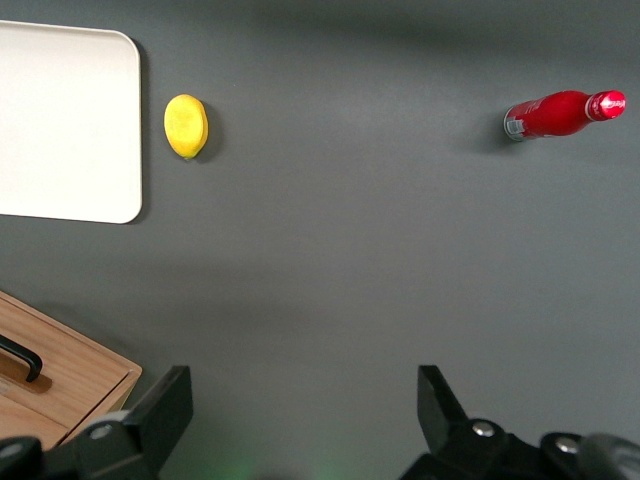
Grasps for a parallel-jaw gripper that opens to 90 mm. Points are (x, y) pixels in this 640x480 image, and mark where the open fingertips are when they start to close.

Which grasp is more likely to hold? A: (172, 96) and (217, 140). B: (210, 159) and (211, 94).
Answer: A

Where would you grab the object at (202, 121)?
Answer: [[161, 123], [219, 124]]

